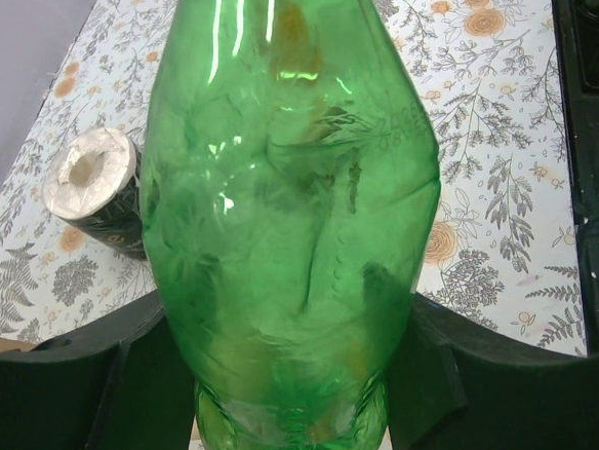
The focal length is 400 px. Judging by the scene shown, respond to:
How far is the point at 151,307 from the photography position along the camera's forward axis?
0.320 ft

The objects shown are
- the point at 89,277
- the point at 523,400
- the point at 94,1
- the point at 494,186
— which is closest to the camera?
the point at 523,400

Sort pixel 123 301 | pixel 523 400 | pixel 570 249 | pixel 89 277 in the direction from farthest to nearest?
pixel 89 277 > pixel 123 301 > pixel 570 249 > pixel 523 400

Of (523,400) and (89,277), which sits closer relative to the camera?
(523,400)

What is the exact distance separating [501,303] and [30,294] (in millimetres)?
499

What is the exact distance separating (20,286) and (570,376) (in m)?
0.571

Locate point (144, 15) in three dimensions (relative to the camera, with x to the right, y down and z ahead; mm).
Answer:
(-255, -342, 647)

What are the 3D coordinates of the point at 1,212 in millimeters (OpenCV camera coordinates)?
(-415, -18, 547)

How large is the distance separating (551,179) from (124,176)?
368 mm

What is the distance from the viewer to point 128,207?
14.28 inches

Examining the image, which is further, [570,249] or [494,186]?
[494,186]

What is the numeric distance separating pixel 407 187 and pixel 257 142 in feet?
0.096

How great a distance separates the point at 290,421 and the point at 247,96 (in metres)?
0.062

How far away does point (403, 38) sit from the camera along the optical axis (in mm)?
456

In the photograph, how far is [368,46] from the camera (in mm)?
67

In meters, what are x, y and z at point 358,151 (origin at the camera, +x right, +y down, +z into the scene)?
(0.010, -0.012, 0.067)

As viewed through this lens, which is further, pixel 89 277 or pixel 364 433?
pixel 89 277

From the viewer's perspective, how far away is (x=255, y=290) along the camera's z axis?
6.4 centimetres

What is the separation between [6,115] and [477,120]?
0.664 m

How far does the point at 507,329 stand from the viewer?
0.993 ft

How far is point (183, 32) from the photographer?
0.211 ft

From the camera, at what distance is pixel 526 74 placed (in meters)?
0.388

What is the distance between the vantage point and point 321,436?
0.281ft
